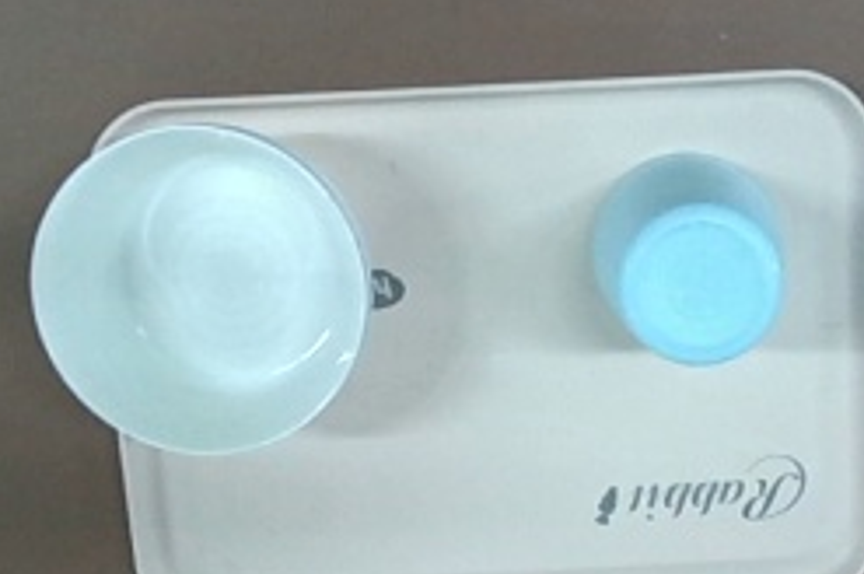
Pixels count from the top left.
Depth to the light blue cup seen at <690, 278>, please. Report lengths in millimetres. About 452 mm.
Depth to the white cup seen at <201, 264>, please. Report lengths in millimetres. About 519 mm.
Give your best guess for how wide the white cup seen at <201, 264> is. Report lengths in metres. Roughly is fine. It's about 0.12 m across.
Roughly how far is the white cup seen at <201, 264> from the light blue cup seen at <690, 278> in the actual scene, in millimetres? 195 mm
